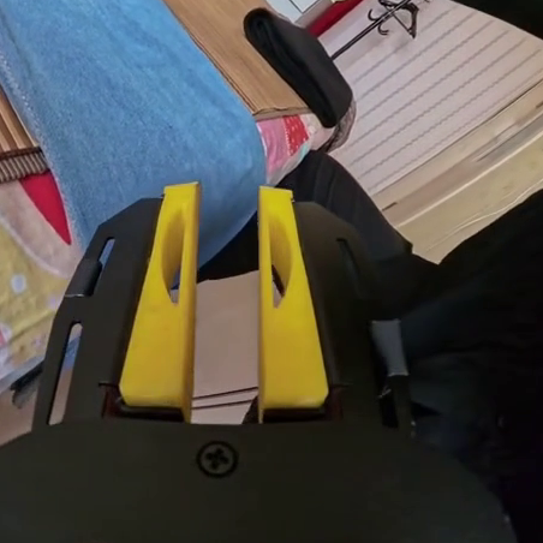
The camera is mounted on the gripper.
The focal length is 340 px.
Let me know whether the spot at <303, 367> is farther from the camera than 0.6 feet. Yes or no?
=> No
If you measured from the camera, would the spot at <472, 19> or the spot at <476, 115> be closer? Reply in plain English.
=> Comparing the spot at <472, 19> and the spot at <476, 115>, the smaller distance from the camera belongs to the spot at <472, 19>.
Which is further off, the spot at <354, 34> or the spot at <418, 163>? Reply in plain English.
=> Of the two, the spot at <354, 34> and the spot at <418, 163>, the farther is the spot at <418, 163>.
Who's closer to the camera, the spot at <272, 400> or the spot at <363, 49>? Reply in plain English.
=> The spot at <272, 400> and the spot at <363, 49> differ in depth, and the closer of them is the spot at <272, 400>.
